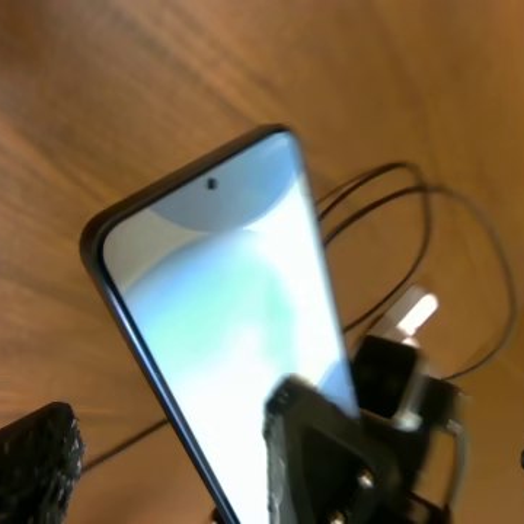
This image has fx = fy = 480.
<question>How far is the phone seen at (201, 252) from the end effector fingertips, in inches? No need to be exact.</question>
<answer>2 inches</answer>
